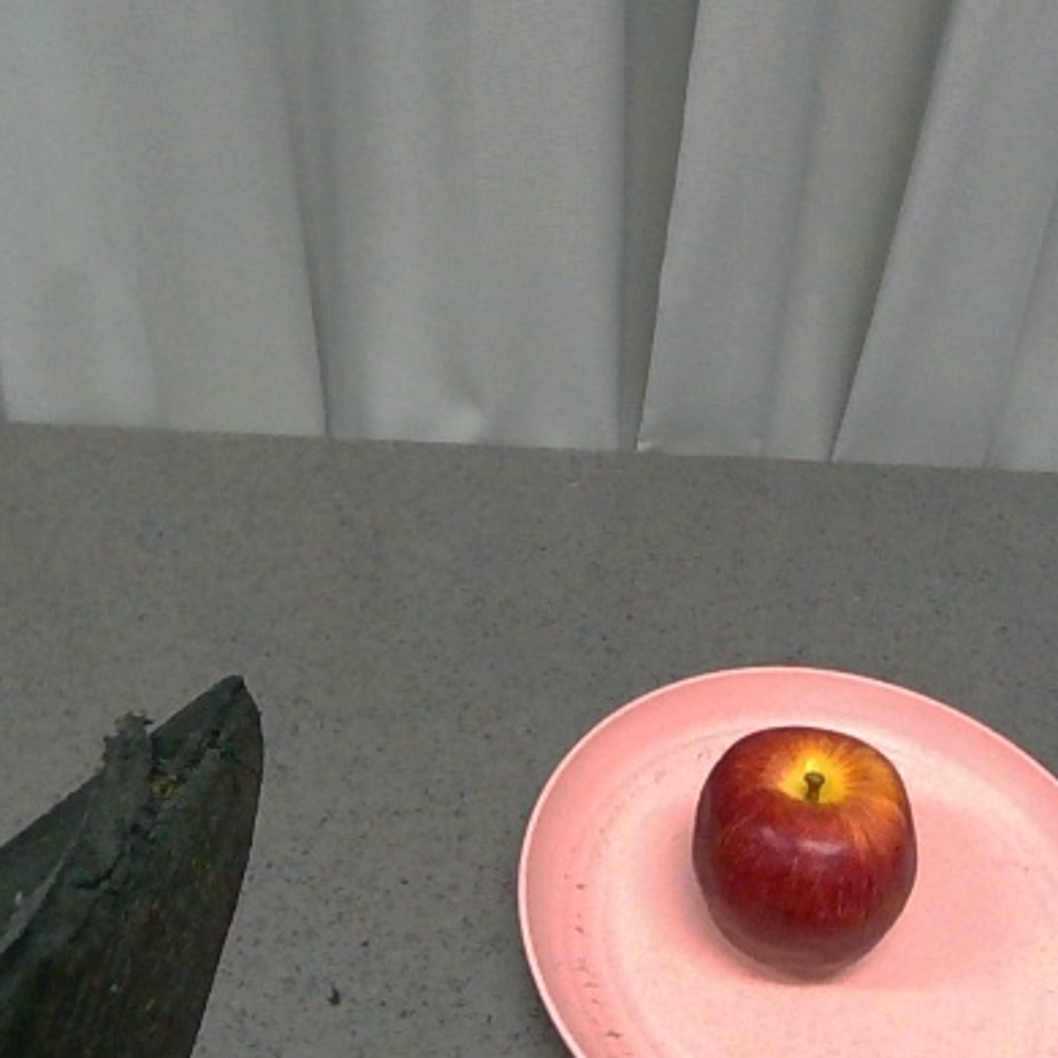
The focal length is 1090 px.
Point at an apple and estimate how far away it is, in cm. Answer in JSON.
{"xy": [801, 847], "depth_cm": 34.8}
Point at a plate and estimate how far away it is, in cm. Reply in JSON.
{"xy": [1010, 988], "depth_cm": 38.3}
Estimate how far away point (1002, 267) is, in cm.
62.0
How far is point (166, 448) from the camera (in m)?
0.675
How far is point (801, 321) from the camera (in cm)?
65.6
